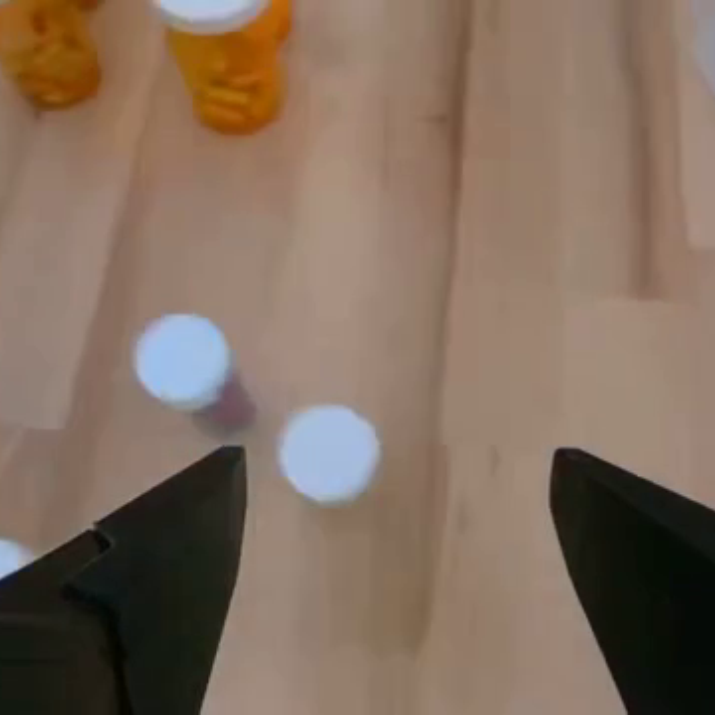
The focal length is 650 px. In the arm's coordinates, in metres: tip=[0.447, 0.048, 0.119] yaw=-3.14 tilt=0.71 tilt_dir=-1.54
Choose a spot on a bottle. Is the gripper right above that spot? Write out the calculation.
Bottle: at (36, 32)
Going straight down, the gripper lands at: (383, 537)
Offset right in the picture ≈ -0.133 m
Offset up in the picture ≈ 0.183 m
Picture right, in the arm's axes = (cos(yaw), sin(yaw)) = (cos(-3.14), sin(-3.14)) = (-1.000, -0.002)
Picture up, in the arm's axes = (-sin(yaw), cos(yaw)) = (0.002, -1.000)
Move = offset right × picture right + offset up × picture up = -0.133 × (-1.000, -0.002) + 0.183 × (0.002, -1.000) = (0.133, -0.183) m
Target = tip + move = (0.447, 0.048) + (0.133, -0.183) = (0.580, -0.135) m
Distance to move = √(0.133² + (-0.183)²) = 0.226 m
Lined up (within 0.02 m)? 0.226 ≥ 0.02, so no
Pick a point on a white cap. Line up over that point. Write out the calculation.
White cap: at (326, 447)
Going straight down, the gripper lands at: (383, 537)
Offset right in the picture ≈ -0.017 m
Offset up in the picture ≈ 0.018 m
Picture right, in the arm's axes = (cos(yaw), sin(yaw)) = (cos(-3.14), sin(-3.14)) = (-1.000, -0.002)
Picture up, in the arm's axes = (-sin(yaw), cos(yaw)) = (0.002, -1.000)
Move = offset right × picture right + offset up × picture up = -0.017 × (-1.000, -0.002) + 0.018 × (0.002, -1.000) = (0.017, -0.018) m
Target = tip + move = (0.447, 0.048) + (0.017, -0.018) = (0.464, 0.030) m
Distance to move = √(0.017² + (-0.018)²) = 0.025 m
Lined up already (within 0.02 m)? 0.025 ≥ 0.02, so no
